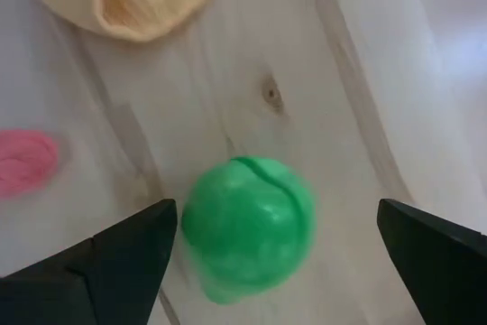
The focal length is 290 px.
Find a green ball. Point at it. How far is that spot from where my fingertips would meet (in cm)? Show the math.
Where the fingertips would meet: at (286, 211), depth ≈ 10.9 cm
Green ball: at (248, 222), depth ≈ 9.9 cm
Forward = object depth - fingertip depth = 9.9 - 10.9 = -1.0 cm
Right of the fingertips ≈ -1.4 cm
Down from the fingertips ≈ 0.2 cm
Distance = sqrt(forward^2 + right^2 + down^2) = sqrt((-1.0)^2 + (-1.4)^2 + 0.2^2) = 1.7 cm
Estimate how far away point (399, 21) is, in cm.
14.8
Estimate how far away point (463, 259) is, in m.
0.070
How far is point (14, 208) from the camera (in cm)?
12.3
